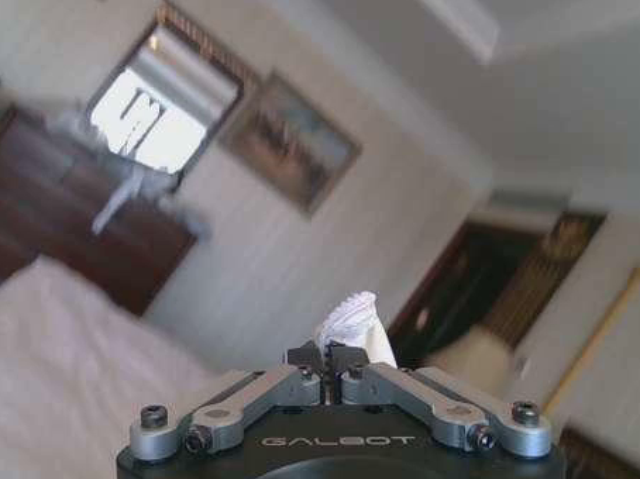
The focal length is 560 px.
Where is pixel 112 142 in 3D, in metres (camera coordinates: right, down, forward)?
(-1.144, -0.531, 2.991)

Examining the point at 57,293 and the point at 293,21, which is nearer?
the point at 57,293

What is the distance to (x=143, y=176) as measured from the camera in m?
2.934

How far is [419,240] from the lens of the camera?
13.385ft

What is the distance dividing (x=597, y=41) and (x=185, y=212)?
2.139 metres

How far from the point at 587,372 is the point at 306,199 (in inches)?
77.25

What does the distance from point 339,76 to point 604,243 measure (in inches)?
75.09

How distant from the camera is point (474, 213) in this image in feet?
13.554

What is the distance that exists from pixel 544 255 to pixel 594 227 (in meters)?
0.299

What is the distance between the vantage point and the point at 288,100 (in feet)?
11.898

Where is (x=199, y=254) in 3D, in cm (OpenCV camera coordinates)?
(-78.5, 9.6, 358.5)

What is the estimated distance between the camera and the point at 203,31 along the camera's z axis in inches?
132.35

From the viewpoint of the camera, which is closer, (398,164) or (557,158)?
(557,158)

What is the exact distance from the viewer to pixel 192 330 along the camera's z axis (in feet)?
11.911

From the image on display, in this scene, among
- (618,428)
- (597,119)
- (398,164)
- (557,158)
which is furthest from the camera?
(398,164)

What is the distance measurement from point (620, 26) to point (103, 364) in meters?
2.198

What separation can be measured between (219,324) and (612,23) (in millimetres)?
2736

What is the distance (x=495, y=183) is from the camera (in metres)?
4.131

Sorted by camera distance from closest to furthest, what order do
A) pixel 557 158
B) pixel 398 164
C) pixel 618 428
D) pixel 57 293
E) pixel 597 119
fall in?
pixel 57 293, pixel 618 428, pixel 597 119, pixel 557 158, pixel 398 164

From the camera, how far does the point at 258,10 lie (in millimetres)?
3496

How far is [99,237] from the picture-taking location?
2911 millimetres

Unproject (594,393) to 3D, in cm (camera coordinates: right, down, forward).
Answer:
(118.5, 66.9, 247.0)

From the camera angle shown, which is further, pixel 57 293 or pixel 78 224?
pixel 78 224
